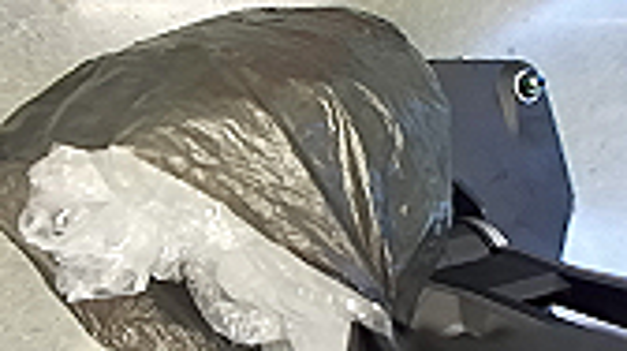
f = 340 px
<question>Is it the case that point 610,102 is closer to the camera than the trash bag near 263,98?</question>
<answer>No.</answer>
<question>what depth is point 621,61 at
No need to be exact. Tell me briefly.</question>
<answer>Point 621,61 is at a depth of 106 cm.</answer>
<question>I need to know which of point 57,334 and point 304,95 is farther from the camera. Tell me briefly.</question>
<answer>Of point 57,334 and point 304,95, the camera is farther from point 57,334.</answer>
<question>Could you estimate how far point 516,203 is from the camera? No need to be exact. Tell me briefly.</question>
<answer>From the lens, point 516,203 is about 53 cm away.</answer>
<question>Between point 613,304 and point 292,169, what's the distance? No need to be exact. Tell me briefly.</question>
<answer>Measured in 3D, the distance from point 613,304 to point 292,169 is 31 cm.</answer>
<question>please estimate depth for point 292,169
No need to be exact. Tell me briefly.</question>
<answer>In camera coordinates, point 292,169 has a depth of 13 cm.</answer>
